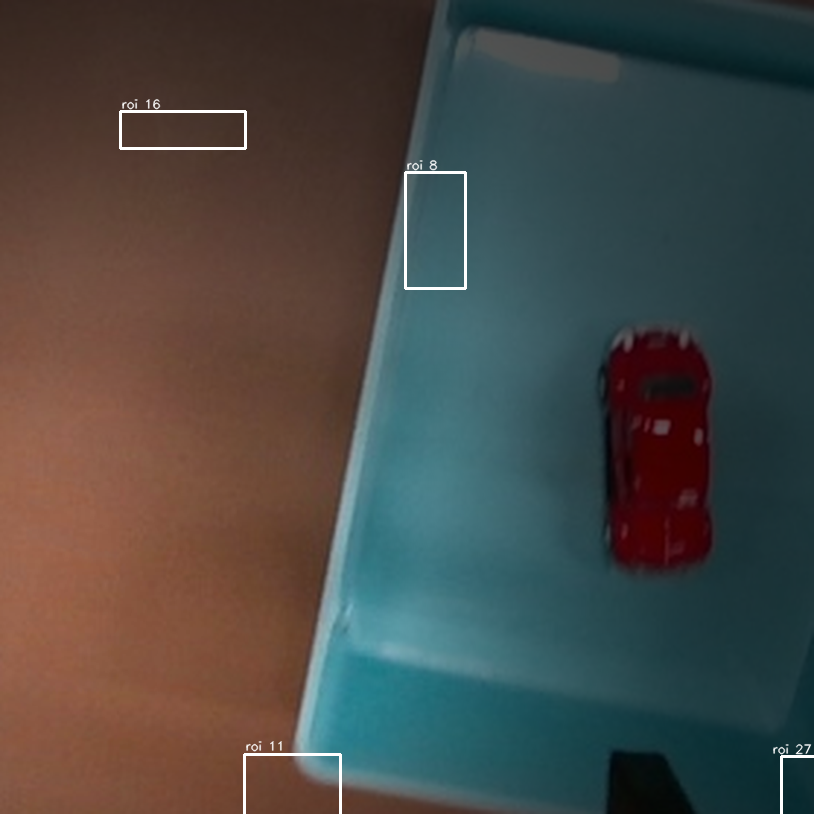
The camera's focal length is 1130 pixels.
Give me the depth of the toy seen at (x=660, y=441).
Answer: From where the picture was taken, the toy seen at (x=660, y=441) is about 46.3 centimetres away.
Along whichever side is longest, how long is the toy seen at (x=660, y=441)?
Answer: Based on the photo, the length of the toy seen at (x=660, y=441) is estimated at 10.3 centimetres.
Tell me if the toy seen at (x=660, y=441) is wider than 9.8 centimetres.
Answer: no
